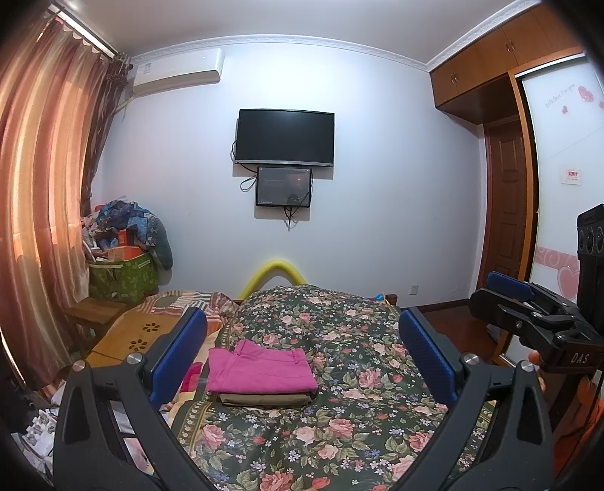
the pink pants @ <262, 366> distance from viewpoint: 0.51 m
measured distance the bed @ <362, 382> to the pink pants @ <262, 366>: 0.26 m
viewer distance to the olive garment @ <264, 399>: 0.43 m
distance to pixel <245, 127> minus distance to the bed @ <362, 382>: 1.00 m
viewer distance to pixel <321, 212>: 1.77 m
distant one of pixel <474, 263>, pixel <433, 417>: Pixel <474, 263>
